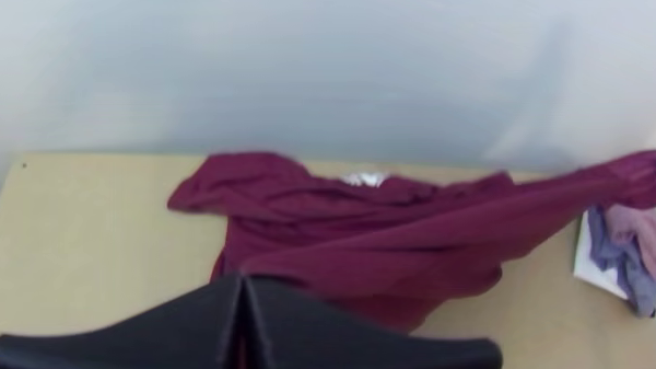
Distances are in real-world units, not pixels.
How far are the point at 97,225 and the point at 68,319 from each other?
134mm

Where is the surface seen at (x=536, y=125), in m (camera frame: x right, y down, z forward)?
(0.409, -0.109, 0.643)

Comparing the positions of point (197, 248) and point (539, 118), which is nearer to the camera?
point (197, 248)

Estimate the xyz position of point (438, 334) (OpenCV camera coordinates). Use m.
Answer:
(0.148, 0.185, 0.439)

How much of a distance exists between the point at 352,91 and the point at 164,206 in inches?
11.75

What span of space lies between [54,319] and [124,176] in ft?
0.734

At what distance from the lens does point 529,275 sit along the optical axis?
1.725ft

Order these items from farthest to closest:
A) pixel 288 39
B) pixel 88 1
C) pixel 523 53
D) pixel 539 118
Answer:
pixel 539 118 > pixel 523 53 > pixel 288 39 > pixel 88 1

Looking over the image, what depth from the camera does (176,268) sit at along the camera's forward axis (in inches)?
16.31

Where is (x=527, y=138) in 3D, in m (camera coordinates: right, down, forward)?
(0.399, -0.087, 0.666)

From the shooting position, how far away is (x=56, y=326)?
327mm

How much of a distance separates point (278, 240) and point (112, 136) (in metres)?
0.284

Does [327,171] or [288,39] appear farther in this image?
[327,171]

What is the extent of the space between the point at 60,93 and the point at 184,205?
0.231m

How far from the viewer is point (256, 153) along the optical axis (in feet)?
1.761

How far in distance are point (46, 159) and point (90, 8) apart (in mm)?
270

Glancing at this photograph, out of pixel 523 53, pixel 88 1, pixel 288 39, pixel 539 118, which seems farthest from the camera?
pixel 539 118

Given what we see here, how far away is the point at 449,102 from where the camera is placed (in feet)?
1.833

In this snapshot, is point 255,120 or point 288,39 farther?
point 255,120

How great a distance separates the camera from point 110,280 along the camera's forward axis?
0.382m

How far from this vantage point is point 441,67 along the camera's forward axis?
1.648 feet

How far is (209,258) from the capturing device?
43.3 centimetres

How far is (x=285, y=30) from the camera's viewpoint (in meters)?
0.415
